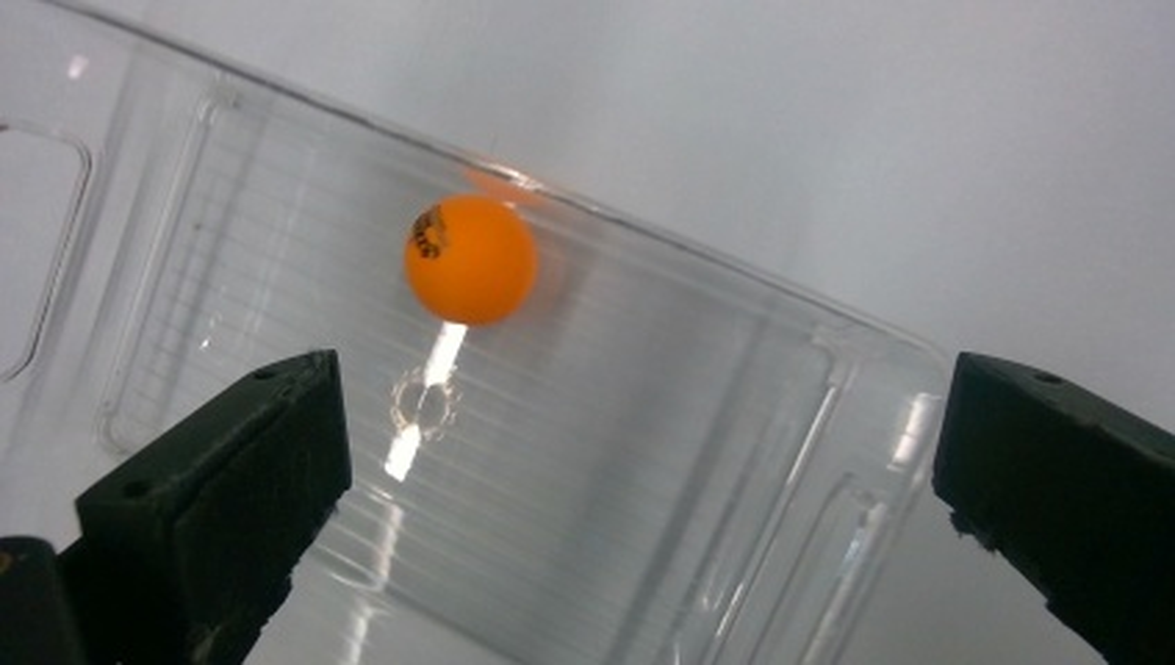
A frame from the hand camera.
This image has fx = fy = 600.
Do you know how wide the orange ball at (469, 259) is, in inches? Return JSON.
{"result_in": 1.5}
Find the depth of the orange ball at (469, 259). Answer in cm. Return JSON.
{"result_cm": 17.1}
